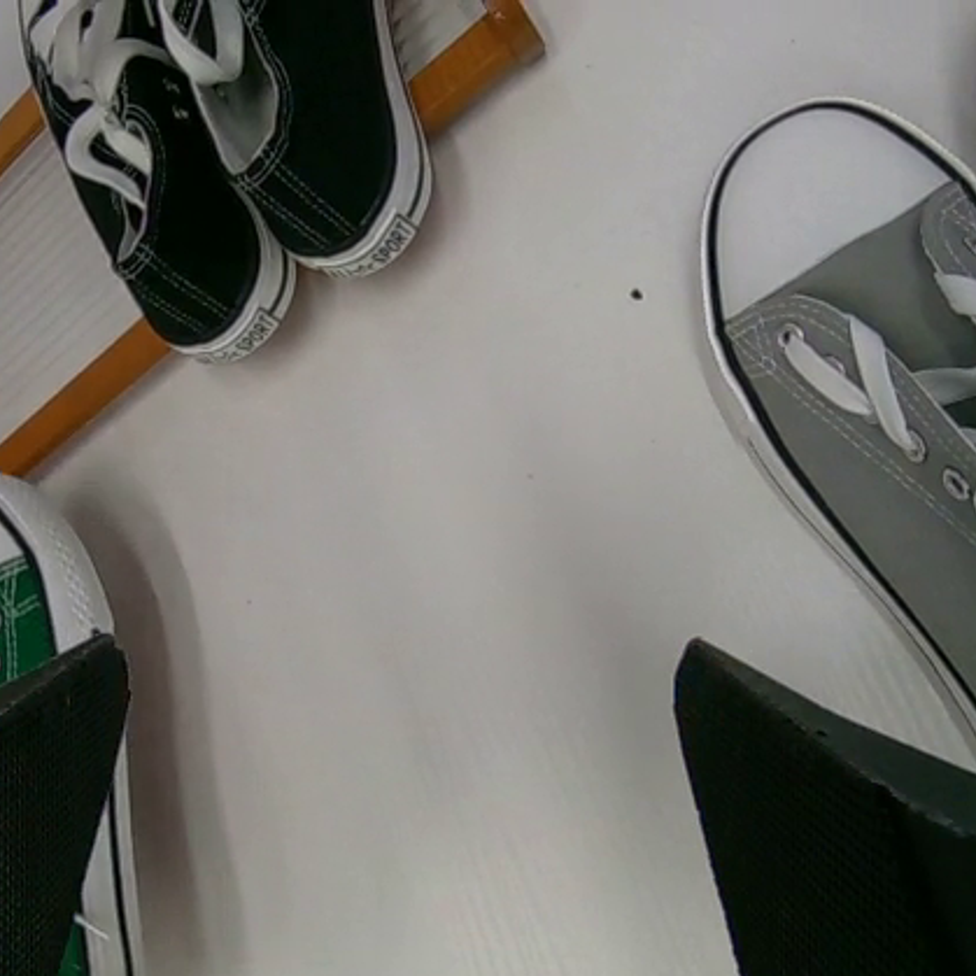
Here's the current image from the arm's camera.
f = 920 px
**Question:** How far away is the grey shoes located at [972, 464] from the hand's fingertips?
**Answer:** ~16.2 cm

